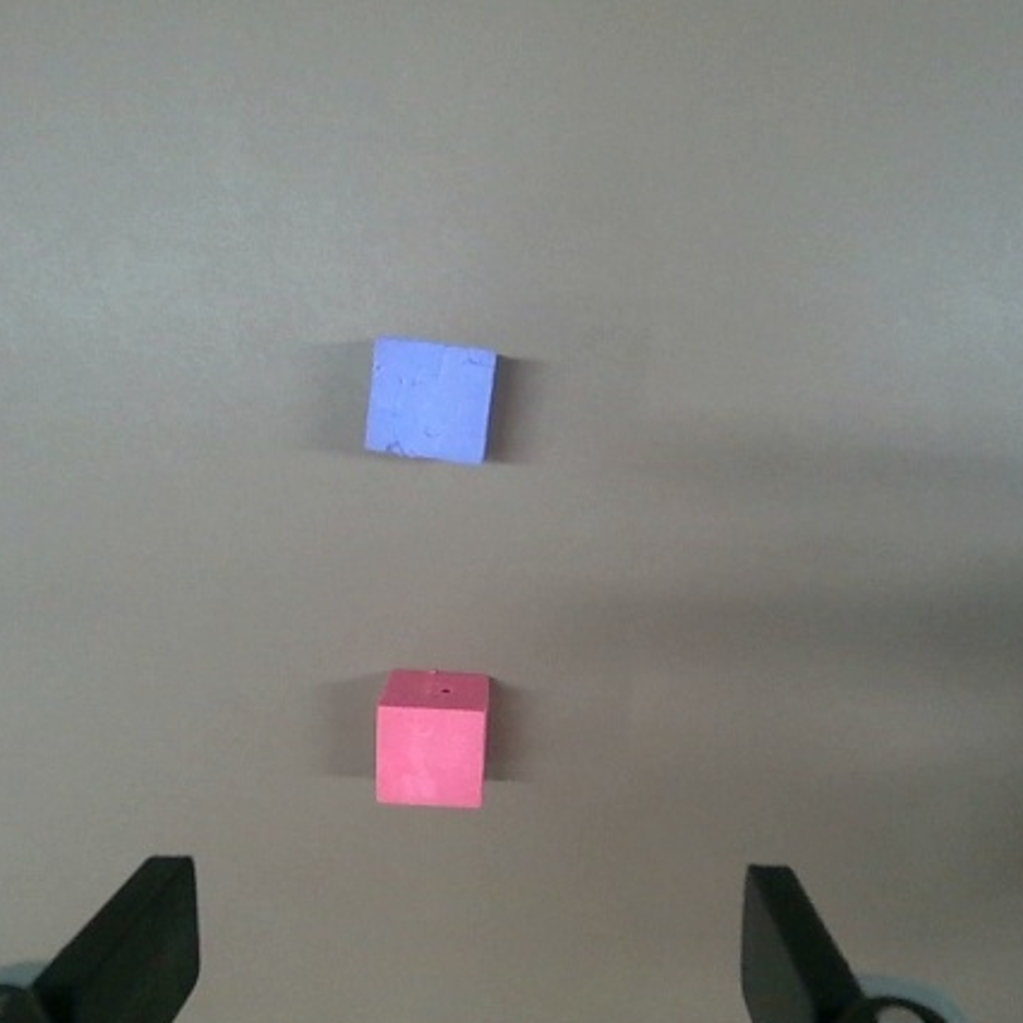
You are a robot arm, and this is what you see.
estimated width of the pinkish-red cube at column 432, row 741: 6.4 centimeters
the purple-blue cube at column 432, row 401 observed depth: 47.7 centimeters
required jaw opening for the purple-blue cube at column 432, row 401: 6.2 centimeters
